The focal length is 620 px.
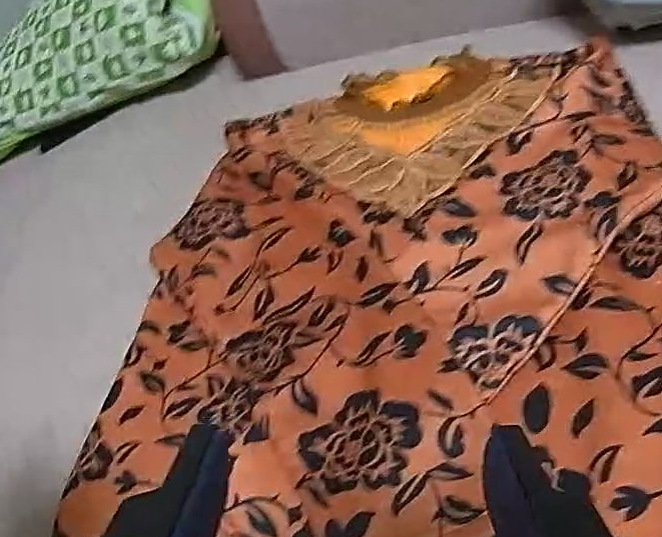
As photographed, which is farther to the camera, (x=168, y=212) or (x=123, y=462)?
(x=168, y=212)

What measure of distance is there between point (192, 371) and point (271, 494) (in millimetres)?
139

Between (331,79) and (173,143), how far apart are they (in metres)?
0.211

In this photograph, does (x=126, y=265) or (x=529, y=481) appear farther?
(x=126, y=265)

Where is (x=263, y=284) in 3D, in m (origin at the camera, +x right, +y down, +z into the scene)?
(-0.053, 0.013, 0.491)

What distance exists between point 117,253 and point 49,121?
1.247ft

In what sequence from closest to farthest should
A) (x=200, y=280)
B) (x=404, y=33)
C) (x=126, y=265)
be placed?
1. (x=200, y=280)
2. (x=126, y=265)
3. (x=404, y=33)

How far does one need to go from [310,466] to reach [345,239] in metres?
0.197

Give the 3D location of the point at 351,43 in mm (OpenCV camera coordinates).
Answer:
(25, -289, 760)

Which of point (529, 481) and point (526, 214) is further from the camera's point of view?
point (526, 214)

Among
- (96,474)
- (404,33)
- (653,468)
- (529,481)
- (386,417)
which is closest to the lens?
(529,481)

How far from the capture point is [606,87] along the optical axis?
470 millimetres

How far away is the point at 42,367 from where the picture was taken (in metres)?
0.550

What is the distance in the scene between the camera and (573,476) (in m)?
0.289

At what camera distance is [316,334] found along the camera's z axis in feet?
1.425

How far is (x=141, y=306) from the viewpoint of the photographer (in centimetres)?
55.2

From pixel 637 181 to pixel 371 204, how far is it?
21.9 centimetres

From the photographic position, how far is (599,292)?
361mm

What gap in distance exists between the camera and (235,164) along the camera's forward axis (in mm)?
614

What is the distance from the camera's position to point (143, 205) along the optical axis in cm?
67.6

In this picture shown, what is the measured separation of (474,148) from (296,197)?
16.1cm

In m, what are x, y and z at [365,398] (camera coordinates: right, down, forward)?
(0.021, 0.081, 0.378)

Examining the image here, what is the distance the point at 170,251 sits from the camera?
1.805ft
